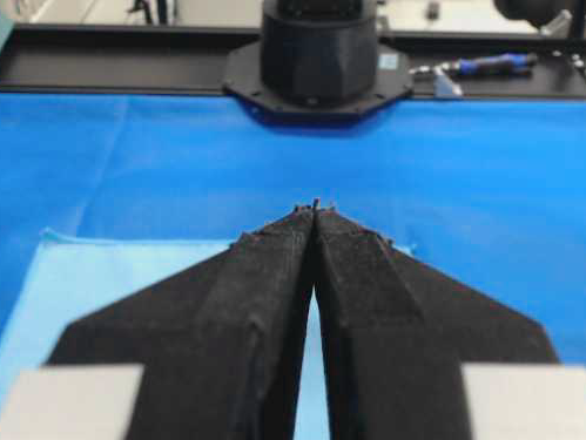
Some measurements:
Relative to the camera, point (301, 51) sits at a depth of 0.704m.
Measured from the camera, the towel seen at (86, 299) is 0.122m away.
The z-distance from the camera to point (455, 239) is 0.572m.
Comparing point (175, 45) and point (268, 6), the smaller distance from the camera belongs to point (268, 6).
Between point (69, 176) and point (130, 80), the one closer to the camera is point (69, 176).
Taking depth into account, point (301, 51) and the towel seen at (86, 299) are 0.609m apart.
